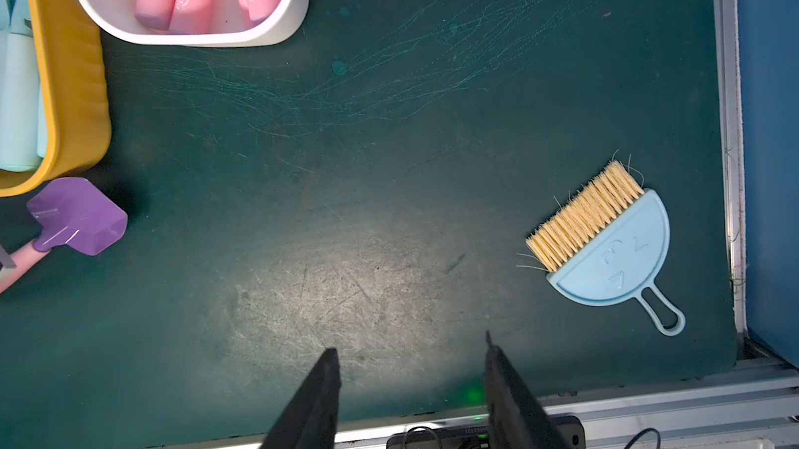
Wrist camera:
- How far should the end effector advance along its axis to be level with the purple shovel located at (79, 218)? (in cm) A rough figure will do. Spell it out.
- twenty centimetres
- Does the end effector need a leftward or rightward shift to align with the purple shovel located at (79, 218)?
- left
